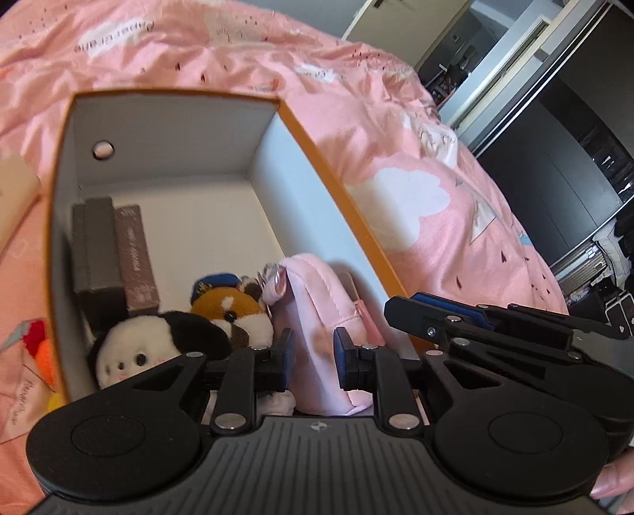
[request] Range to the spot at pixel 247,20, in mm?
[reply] Approximately 625 millimetres
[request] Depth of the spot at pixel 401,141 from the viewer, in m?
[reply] Approximately 0.484 metres
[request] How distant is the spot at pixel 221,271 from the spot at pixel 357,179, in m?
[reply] Approximately 0.197 metres
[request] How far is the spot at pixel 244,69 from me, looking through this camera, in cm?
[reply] Approximately 46.9 centimetres
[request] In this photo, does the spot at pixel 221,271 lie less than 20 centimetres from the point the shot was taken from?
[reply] No
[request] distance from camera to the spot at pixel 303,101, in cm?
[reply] Approximately 42.1 centimetres
